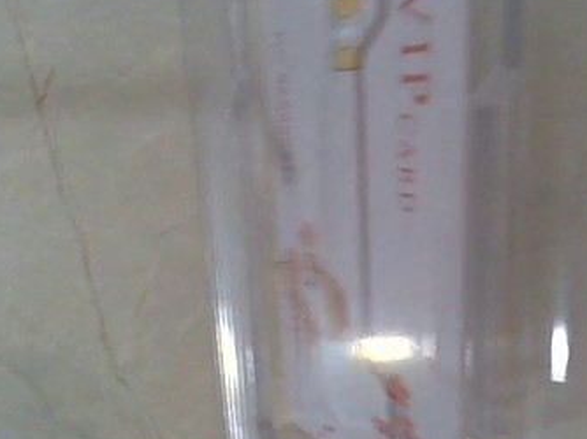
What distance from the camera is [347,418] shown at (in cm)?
12.0

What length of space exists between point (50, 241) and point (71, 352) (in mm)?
25

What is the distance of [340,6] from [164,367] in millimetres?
87

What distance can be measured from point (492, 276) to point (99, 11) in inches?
3.68

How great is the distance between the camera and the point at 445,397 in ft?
0.329

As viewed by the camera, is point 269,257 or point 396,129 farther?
point 269,257

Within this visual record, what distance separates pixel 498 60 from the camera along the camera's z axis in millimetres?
134

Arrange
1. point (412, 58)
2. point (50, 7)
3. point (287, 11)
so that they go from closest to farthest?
1. point (412, 58)
2. point (287, 11)
3. point (50, 7)

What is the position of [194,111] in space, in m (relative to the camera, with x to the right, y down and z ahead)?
(-0.019, -0.021, 0.142)

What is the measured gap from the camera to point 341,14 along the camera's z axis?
0.106 meters

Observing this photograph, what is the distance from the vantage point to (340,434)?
123mm

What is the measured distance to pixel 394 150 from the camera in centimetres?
10.1

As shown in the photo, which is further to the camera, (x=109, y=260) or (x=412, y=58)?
(x=109, y=260)

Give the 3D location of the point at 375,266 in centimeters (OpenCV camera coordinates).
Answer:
(1.3, 0.7, 10.8)

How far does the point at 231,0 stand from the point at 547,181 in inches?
2.80

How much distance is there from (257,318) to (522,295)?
0.057 metres

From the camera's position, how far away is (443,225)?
0.097 metres

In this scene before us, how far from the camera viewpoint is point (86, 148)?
0.146m

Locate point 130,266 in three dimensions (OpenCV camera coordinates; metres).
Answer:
(-0.034, 0.010, 0.149)

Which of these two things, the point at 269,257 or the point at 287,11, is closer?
the point at 287,11

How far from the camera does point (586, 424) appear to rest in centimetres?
14.5

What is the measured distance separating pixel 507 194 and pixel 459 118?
5.2 cm

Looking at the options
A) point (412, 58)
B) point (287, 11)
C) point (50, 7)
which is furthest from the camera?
point (50, 7)
